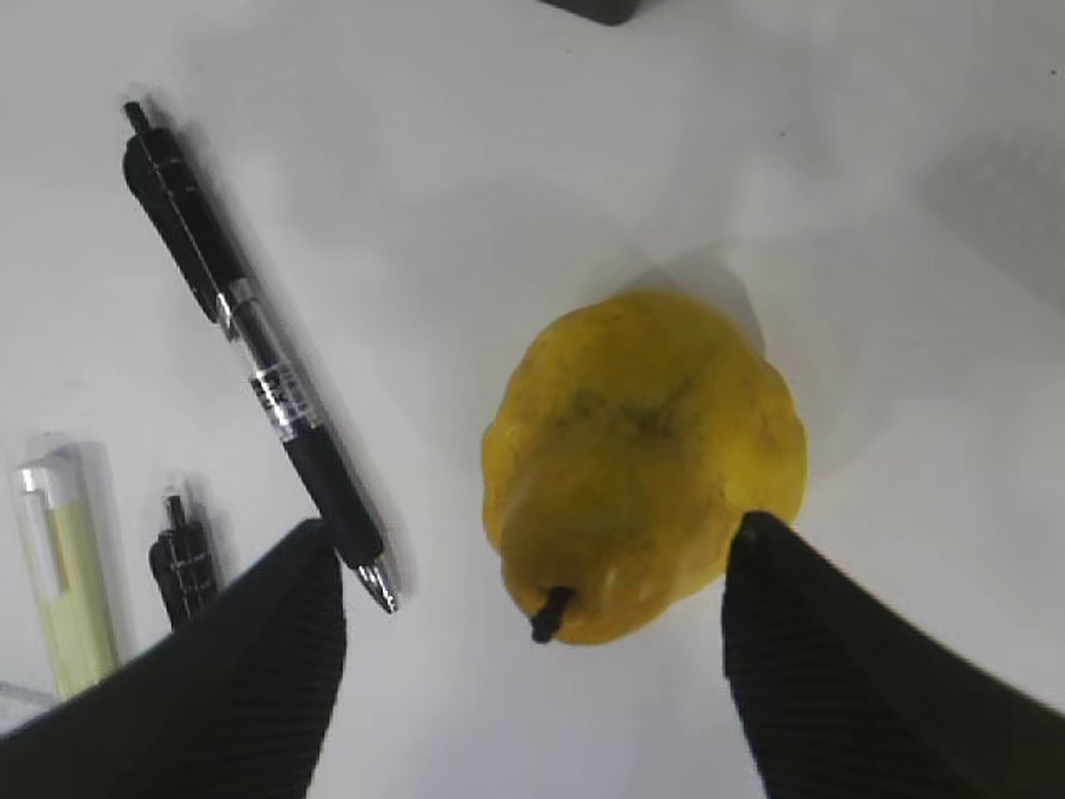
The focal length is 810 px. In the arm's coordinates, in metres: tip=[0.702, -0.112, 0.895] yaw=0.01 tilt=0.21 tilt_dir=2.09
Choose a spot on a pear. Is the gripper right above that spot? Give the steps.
Pear: pixel (641, 456)
Going straight down, the gripper lands at: (540, 477)
Error right in the image ≈ 0.019 m
Error up in the image ≈ 0.003 m
Image right, in the arm's axes = (cos(yaw), sin(yaw)) = (cos(0.01), sin(0.01)) = (1.000, 0.010)
Image up, in the arm's axes = (-sin(yaw), cos(yaw)) = (-0.010, 1.000)
Move = error right × image right + error up × image up = 0.019 × (1.000, 0.010) + 0.003 × (-0.010, 1.000) = (0.019, 0.003) m
New position = tip + move = (0.702, -0.112) + (0.019, 0.003) = (0.721, -0.109) m
Length of the move = √(0.019² + 0.003²) = 0.019 m
Lined up (within 0.02 m)? 0.019 < 0.02, so yes
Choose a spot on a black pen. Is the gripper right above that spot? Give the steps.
Black pen: pixel (250, 358)
Going straight down, the gripper lands at: (540, 477)
Error right in the image ≈ -0.080 m
Error up in the image ≈ 0.005 m
Image right, in the arm's axes = (cos(yaw), sin(yaw)) = (cos(0.01), sin(0.01)) = (1.000, 0.010)
Image up, in the arm's axes = (-sin(yaw), cos(yaw)) = (-0.010, 1.000)
Move = error right × image right + error up × image up = -0.080 × (1.000, 0.010) + 0.005 × (-0.010, 1.000) = (-0.080, 0.004) m
New position = tip + move = (0.702, -0.112) + (-0.080, 0.004) = (0.622, -0.108) m
Length of the move = √((-0.080)² + 0.004²) = 0.080 m
Lined up (within 0.02 m)? 0.080 ≥ 0.02, so no
